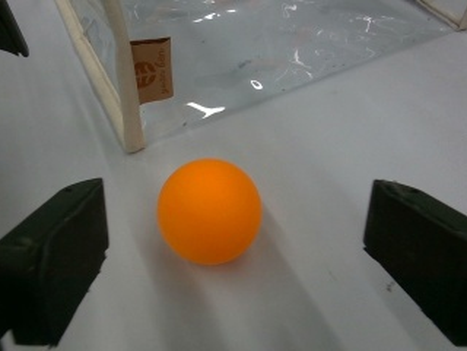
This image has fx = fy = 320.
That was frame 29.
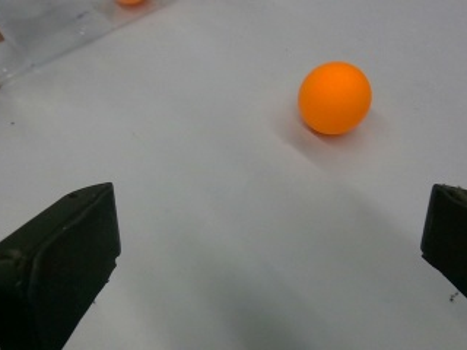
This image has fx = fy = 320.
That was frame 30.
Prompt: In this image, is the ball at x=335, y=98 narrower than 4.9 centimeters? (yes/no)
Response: yes

